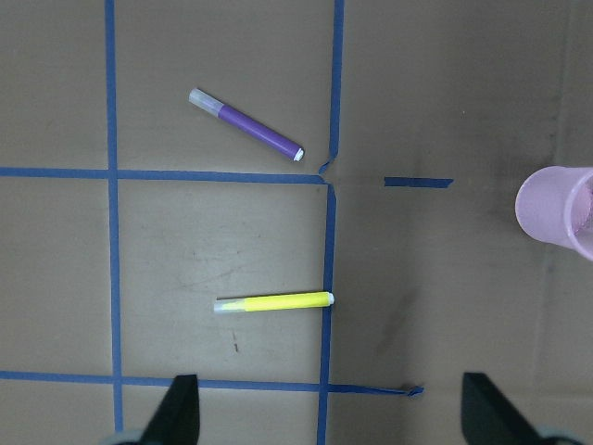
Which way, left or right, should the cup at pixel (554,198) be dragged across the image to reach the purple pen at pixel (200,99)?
left
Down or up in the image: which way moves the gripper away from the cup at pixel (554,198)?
down
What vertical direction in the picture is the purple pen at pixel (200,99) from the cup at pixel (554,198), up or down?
up
